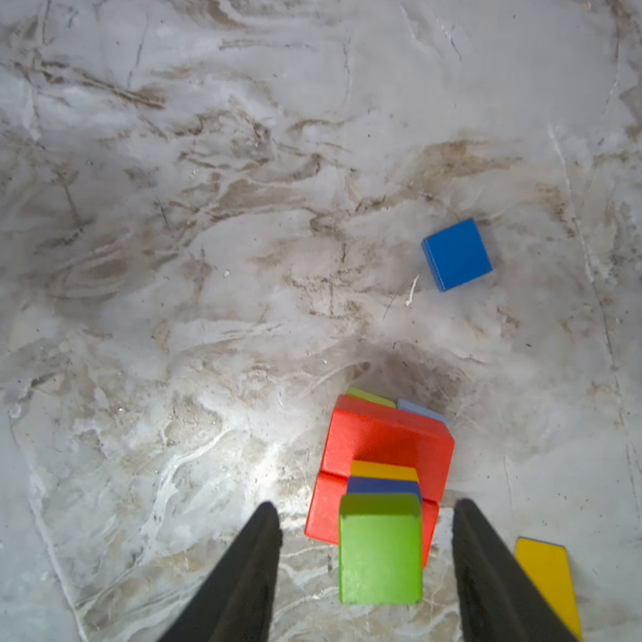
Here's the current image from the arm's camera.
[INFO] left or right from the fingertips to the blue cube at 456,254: right
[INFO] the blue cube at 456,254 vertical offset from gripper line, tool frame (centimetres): up: 2.2
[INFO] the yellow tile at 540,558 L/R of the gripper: right
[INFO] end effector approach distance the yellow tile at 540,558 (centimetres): 6.6
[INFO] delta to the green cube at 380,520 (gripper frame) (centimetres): right: 0.6, down: 2.7 and forward: 2.0
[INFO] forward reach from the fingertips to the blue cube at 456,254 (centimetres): 13.1
